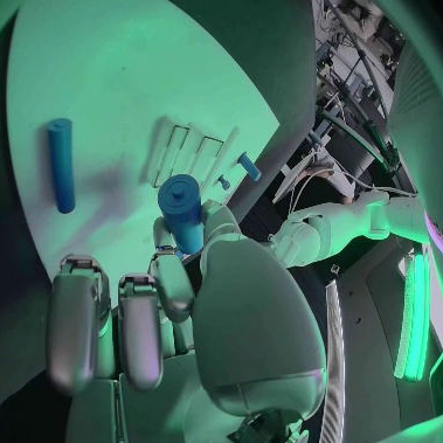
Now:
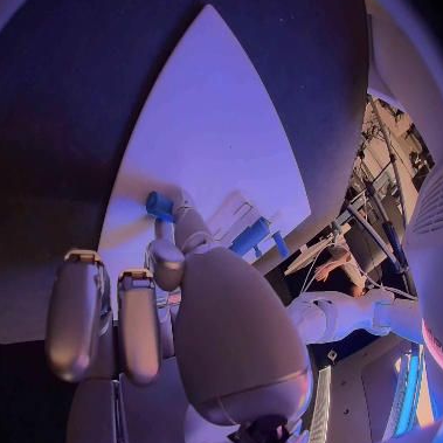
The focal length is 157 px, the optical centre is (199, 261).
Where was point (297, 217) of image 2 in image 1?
[263, 133]
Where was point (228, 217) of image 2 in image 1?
[163, 153]
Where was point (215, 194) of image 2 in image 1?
[134, 132]
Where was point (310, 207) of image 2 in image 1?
[276, 118]
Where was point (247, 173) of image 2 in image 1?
[165, 91]
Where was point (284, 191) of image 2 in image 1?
[232, 100]
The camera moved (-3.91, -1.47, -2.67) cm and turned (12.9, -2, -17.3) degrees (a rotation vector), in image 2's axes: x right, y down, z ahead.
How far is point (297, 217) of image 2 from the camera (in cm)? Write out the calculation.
In image 1: (263, 133)
Lens distortion: too large to triangulate
Estimated depth: about 30.2 cm
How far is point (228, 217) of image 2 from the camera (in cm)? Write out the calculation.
In image 1: (163, 153)
Lens distortion: too large to triangulate
Estimated depth: about 16.6 cm
